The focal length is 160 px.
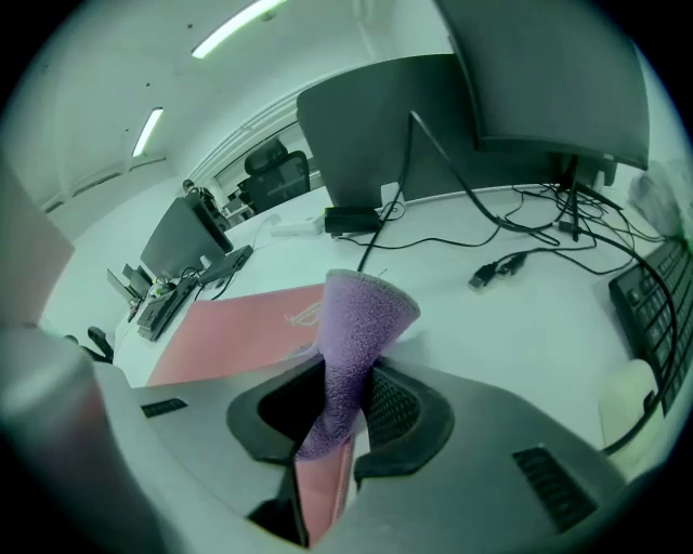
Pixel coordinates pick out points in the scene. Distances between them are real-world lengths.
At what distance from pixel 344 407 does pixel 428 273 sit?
14.9cm

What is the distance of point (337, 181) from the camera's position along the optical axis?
0.903 feet

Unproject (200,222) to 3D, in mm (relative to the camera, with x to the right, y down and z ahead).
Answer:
(-421, -153, 380)

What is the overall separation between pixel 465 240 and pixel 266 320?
0.909 feet

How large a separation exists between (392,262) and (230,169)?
4609 mm

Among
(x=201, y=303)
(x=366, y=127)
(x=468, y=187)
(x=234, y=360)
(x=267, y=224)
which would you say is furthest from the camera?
(x=267, y=224)

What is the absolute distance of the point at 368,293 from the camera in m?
0.09

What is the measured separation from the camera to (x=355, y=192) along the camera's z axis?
0.936 feet

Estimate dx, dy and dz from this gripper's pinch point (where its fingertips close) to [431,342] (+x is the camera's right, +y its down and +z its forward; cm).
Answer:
(7.7, 0.2, 1.0)

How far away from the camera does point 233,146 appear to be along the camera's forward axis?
91.90 inches

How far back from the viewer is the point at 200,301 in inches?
12.75

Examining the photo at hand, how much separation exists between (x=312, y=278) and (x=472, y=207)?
0.954ft

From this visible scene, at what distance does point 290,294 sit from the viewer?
0.723ft

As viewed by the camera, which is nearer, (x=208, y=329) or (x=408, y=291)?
(x=408, y=291)

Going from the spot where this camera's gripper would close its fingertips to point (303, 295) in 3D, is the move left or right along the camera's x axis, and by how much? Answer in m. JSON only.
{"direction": "left", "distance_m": 0.045}

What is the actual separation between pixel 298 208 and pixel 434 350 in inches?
26.55

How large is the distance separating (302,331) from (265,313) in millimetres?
78

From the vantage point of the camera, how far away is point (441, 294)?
143 mm

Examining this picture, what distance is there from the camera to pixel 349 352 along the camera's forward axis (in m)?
0.08

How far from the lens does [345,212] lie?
10.42 inches

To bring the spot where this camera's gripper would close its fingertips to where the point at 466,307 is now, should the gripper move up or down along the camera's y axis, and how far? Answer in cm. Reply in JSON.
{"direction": "up", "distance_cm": 2.3}

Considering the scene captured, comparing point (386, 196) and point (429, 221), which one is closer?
point (429, 221)

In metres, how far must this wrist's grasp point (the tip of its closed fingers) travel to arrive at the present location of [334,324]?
0.03

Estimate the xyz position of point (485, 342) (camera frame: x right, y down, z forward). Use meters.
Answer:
(0.109, 0.052, 0.097)

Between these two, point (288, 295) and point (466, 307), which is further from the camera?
point (288, 295)

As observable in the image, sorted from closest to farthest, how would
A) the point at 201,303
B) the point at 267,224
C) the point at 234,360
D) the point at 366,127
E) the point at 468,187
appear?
the point at 468,187, the point at 234,360, the point at 366,127, the point at 201,303, the point at 267,224

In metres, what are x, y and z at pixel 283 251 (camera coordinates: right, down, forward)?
(-0.135, -0.050, 0.350)
